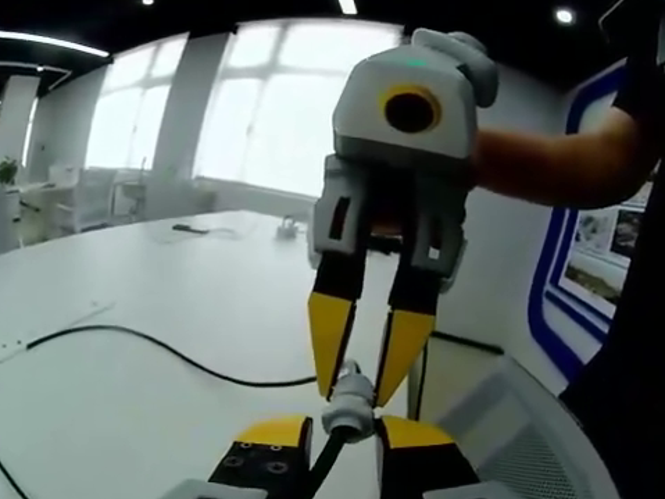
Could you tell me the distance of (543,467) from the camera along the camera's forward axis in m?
0.153

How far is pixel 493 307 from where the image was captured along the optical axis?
7.346ft

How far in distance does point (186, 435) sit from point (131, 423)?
0.073m

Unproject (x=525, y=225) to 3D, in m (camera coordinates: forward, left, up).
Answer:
(2.052, -1.582, 0.242)

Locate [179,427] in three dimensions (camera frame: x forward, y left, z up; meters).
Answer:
(0.260, 0.180, -0.198)

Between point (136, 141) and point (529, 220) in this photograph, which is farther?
point (136, 141)

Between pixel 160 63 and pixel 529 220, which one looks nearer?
pixel 529 220

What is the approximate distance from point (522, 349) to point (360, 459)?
2.237 meters

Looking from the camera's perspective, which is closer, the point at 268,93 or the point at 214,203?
the point at 268,93

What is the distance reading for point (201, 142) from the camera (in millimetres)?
2795

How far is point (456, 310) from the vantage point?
235.6 cm

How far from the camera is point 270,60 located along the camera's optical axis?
98.40 inches

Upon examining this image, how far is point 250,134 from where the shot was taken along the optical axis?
8.694 ft

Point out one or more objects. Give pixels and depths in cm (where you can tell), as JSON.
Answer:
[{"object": "thin black cable", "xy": [322, 466]}, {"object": "gland", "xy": [347, 407], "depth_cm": 10.6}]

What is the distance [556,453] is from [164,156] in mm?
3743

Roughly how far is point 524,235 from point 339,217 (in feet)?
8.129

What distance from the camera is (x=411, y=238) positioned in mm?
153

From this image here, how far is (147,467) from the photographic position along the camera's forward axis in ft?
0.623
